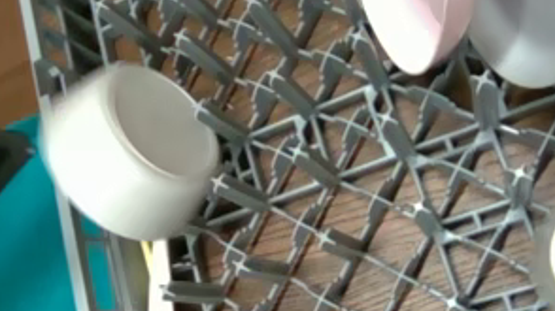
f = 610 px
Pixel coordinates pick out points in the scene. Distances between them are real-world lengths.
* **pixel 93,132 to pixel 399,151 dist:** 191 millimetres
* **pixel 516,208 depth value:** 386 millimetres
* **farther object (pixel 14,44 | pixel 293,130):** pixel 14,44
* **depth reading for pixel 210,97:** 489 millimetres
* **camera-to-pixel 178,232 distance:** 402 millimetres
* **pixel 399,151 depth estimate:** 401 millimetres
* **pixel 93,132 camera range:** 361 millimetres
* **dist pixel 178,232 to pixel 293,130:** 114 millimetres
